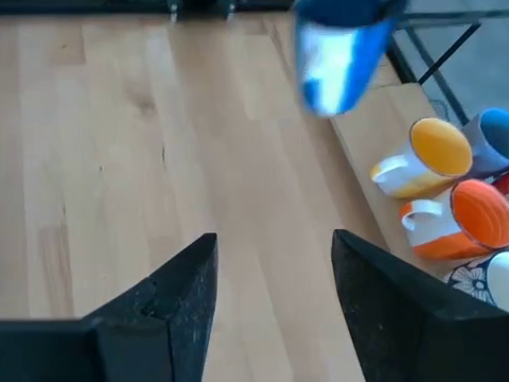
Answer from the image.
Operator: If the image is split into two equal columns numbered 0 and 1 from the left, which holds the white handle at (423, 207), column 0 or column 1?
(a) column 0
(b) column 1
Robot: b
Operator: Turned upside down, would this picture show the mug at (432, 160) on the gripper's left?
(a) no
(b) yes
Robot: b
